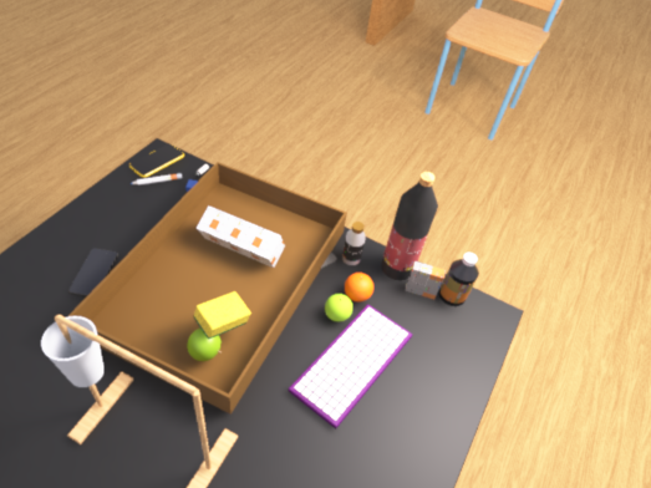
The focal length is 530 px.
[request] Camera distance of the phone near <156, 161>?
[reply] about 1.57m
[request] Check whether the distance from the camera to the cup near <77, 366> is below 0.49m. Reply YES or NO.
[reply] NO
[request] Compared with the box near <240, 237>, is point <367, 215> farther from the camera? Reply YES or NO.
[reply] YES
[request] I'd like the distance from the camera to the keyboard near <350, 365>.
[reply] about 1.17m
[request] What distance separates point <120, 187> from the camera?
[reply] about 1.49m
